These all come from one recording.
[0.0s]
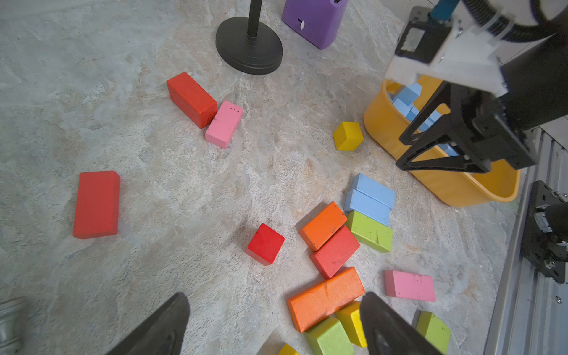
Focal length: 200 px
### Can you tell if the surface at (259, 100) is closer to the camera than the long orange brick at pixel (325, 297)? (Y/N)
N.

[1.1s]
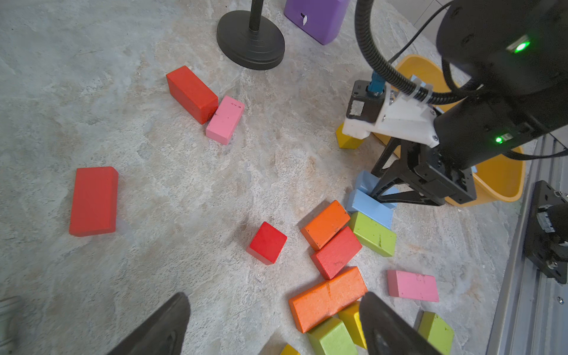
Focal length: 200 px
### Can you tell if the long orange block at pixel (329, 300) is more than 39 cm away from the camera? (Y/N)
N.

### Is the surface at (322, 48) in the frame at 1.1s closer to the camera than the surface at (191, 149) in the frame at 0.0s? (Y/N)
N.

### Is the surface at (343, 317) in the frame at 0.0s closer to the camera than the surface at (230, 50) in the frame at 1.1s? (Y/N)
Y.

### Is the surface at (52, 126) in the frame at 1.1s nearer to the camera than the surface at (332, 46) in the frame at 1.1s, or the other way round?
The surface at (52, 126) in the frame at 1.1s.

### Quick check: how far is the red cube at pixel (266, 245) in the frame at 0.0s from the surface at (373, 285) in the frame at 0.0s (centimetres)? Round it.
15 cm.

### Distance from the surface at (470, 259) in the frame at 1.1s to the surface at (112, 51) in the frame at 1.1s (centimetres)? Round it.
56 cm.

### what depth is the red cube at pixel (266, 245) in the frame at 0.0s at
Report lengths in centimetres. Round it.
20 cm.

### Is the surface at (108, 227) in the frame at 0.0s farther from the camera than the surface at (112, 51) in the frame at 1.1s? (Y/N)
N.

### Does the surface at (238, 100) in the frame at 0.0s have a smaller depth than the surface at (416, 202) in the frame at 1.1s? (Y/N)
N.

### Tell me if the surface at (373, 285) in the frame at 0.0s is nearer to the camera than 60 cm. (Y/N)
Y.

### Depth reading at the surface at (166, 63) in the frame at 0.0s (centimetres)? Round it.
28 cm.

